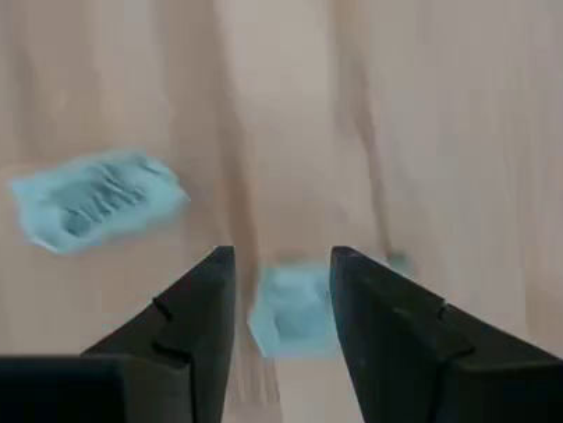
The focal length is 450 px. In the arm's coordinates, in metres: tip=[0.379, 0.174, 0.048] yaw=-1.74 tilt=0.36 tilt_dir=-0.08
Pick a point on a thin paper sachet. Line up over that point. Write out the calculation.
Thin paper sachet: at (294, 310)
Going straight down, the gripper lands at: (272, 239)
Error right in the image ≈ 0.007 m
Error up in the image ≈ -0.025 m
Image right, in the arm's axes = (cos(yaw), sin(yaw)) = (cos(-1.74), sin(-1.74)) = (-0.168, -0.986)
Image up, in the arm's axes = (-sin(yaw), cos(yaw)) = (0.986, -0.168)
Move = error right × image right + error up × image up = 0.007 × (-0.168, -0.986) + (-0.025) × (0.986, -0.168) = (-0.026, -0.003) m
Target = tip + move = (0.379, 0.174) + (-0.026, -0.003) = (0.353, 0.171) m
Length of the move = √((-0.026)² + (-0.003)²) = 0.026 m
Lined up already (within 0.02 m)? 0.026 ≥ 0.02, so no
